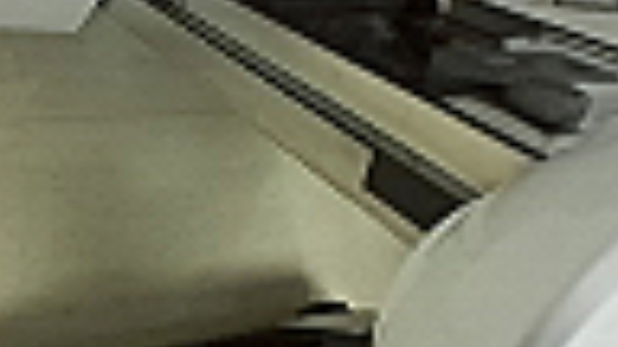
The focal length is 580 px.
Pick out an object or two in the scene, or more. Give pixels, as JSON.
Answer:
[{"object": "open dishwasher", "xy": [434, 22]}]

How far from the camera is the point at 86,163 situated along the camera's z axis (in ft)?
2.800

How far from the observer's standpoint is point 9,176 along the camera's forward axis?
785mm

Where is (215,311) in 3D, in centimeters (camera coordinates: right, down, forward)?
(-15.3, 22.7, 93.2)

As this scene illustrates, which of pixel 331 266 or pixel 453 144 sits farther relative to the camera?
pixel 331 266

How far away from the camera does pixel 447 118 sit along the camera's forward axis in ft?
1.217

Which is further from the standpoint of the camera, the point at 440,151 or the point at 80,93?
the point at 80,93

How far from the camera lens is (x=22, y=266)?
77.2 centimetres

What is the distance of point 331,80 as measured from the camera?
1.465ft

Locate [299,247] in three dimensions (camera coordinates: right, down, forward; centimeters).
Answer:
(-1.9, 13.7, 107.0)

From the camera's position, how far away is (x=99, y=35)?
90.3cm

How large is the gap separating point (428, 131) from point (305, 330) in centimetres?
45.0

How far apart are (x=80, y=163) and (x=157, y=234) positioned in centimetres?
15.8

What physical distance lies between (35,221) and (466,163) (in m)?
0.650

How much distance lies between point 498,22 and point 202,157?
0.505 m

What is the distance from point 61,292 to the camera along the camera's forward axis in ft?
2.604

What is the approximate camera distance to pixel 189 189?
950mm

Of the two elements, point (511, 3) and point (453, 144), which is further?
point (511, 3)
